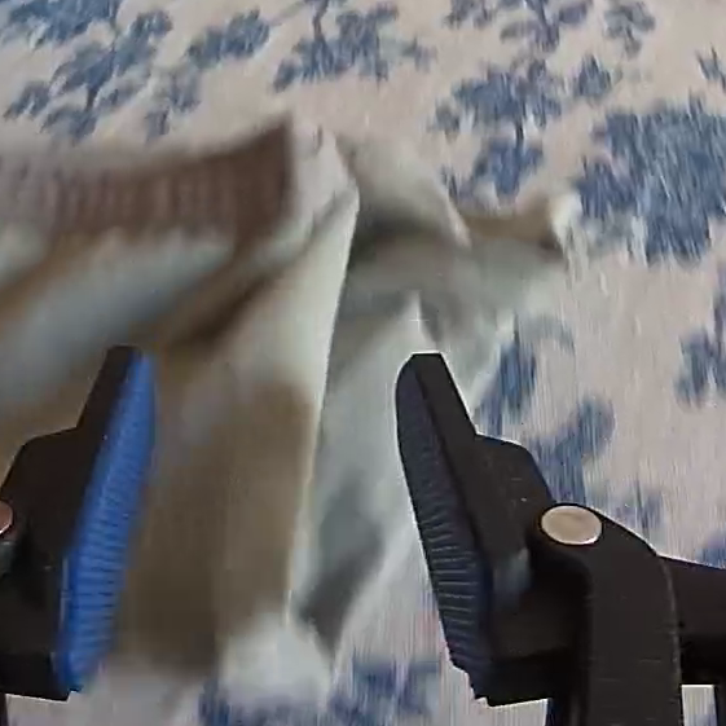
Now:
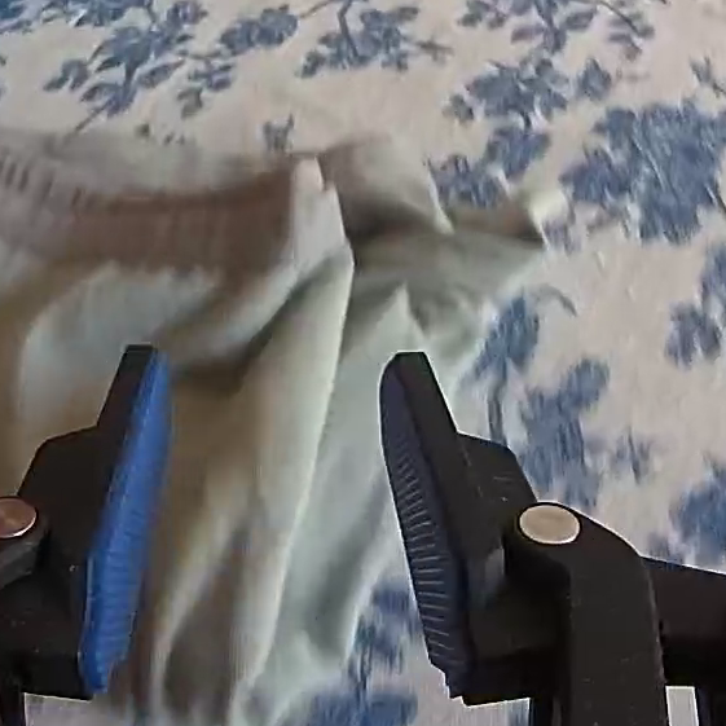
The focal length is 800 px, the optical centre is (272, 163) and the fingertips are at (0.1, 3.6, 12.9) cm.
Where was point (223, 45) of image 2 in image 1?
[190, 60]
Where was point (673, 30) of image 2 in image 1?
[675, 20]
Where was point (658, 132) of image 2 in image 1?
[663, 137]
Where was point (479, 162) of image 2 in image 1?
[468, 180]
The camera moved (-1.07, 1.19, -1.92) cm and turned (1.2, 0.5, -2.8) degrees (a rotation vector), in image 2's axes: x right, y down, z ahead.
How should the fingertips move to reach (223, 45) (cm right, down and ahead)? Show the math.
Same point in image 1: (190, 60)
Lens distortion: small
Without the rotation = (190, 60) rotated by (-1.2, -0.5, 2.8) degrees = (188, 73)
Parallax in x = 188 - 223 = -35 px
Pixels from centre = 188 - 272 = -84 px
Depth = (focal length * move right - pixels from centre * move ahead) / parallax = (800 * (-1.07) - (-84) * (-1.92)) / (-35) = (-856 - 161.28) / (-35) = -1017.28 / (-35) = 29.1 cm
Right of the camera = (x - centre x) * depth / focal length = (223 - 272) * 29.1 / 800 = -1.8 cm
Down from the camera = (y - centre y) * depth / focal length = (45 - 163) * 29.1 / 800 = -4.3 cm
From the fingertips = (right, down, depth) - fingertips = (-1.8, -4.3, 29.1) - (0.1, 3.6, 12.9) = (-1.9, -7.9, 16.2) cm
If I closed now, would that point be between the fingertips? no
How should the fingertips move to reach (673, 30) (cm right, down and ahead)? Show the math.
Same point in image 1: (675, 20)
Lens distortion: large, but it mostly cancels out here
Without the rotation = (675, 20) rotated by (-1.2, -0.5, 2.8) degrees = (671, 57)
Parallax in y = 57 - 30 = 27 px
Pixels from centre = 57 - 163 = -106 px
Depth = (focal length * move down - pixels from centre * move ahead) / parallax = (800 * 1.19 - (-106) * (-1.92)) / 27 = (952 - 203.52) / 27 = 748.48 / 27 = 27.7 cm
Right of the camera: about 15.5 cm
Down from the camera: about -5.1 cm
From the fingertips = (right, down, depth) - fingertips = (15.5, -5.1, 27.7) - (0.1, 3.6, 12.9) = (15.4, -8.7, 14.8) cm
If I closed now, would that point be between the fingertips? no
